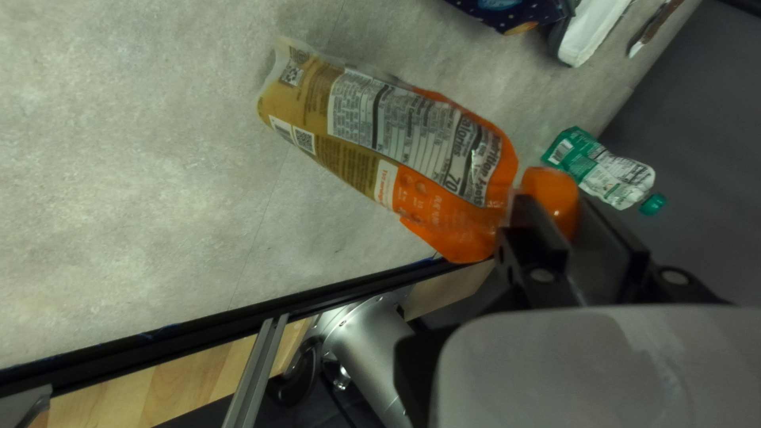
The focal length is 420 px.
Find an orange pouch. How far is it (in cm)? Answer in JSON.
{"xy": [405, 144], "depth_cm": 17.2}
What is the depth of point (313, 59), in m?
0.209
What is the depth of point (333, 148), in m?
0.195
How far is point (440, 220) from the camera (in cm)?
17.1
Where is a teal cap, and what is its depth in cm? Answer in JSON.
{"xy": [654, 202], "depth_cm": 52.9}
